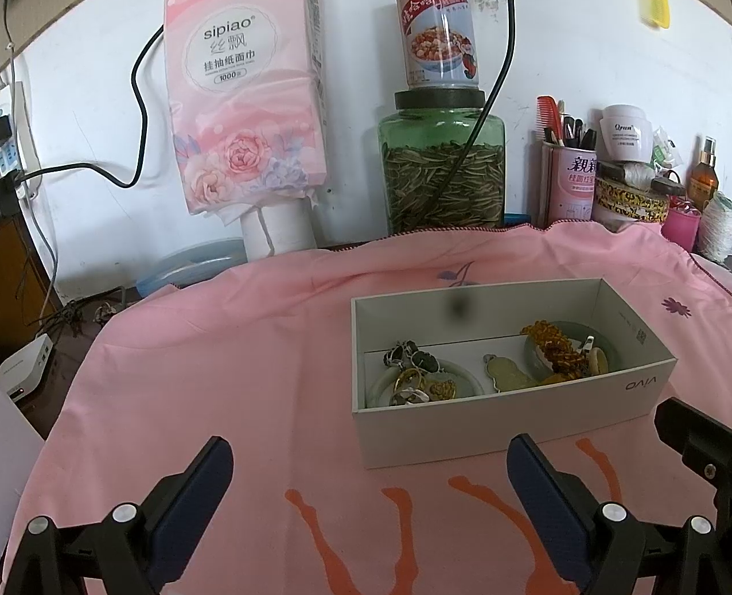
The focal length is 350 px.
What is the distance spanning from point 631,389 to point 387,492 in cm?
14.5

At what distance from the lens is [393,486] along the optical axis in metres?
0.159

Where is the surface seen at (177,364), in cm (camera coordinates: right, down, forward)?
(-15.6, 5.1, 25.8)

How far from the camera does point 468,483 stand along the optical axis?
0.506 feet

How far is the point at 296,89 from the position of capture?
246 millimetres

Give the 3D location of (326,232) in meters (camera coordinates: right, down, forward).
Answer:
(-0.047, -0.079, 0.421)

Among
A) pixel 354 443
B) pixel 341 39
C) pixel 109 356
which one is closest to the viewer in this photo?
pixel 354 443

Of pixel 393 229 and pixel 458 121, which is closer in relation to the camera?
pixel 458 121

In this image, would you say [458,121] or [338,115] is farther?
[338,115]

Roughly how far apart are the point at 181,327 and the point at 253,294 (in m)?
0.075

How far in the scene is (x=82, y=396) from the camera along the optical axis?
0.221 meters

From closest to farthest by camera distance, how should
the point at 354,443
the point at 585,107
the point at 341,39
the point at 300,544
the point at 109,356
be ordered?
the point at 300,544 → the point at 354,443 → the point at 109,356 → the point at 341,39 → the point at 585,107

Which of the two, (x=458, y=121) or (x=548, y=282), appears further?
(x=458, y=121)

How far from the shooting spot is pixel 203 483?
0.077 meters

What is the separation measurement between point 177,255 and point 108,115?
21.8 cm

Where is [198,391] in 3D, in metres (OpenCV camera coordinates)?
(-0.123, 0.065, 0.231)

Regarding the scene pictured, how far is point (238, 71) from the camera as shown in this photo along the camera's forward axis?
0.234 m

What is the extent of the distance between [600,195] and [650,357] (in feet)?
0.828

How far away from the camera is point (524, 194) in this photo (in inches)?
15.80

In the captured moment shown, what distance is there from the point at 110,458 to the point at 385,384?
202mm

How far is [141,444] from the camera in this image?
0.191 meters

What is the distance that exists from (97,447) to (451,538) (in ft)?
0.809

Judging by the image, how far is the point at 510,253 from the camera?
328 millimetres
